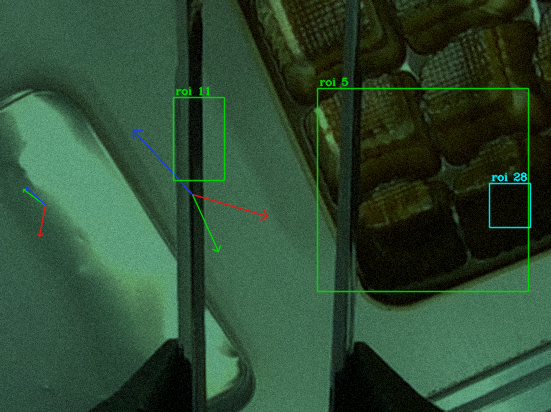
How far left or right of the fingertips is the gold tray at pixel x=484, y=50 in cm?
Close to 8.0cm right.

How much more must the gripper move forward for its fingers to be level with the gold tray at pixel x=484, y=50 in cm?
Estimated 13.8cm.

